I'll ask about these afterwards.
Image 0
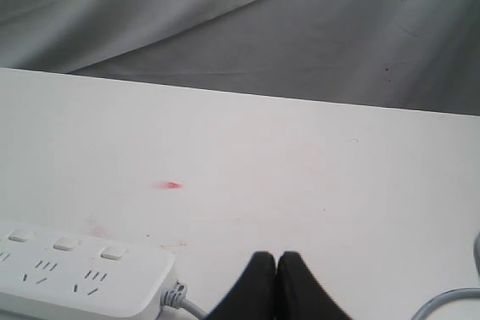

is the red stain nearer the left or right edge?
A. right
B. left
B
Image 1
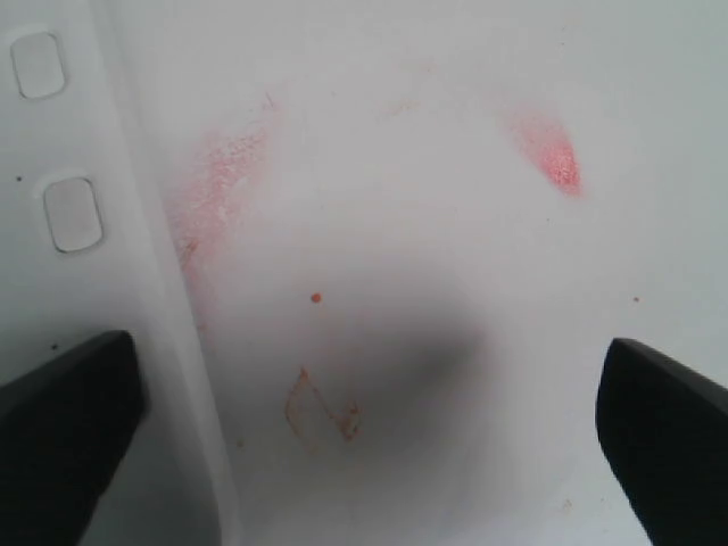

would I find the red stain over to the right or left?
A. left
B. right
B
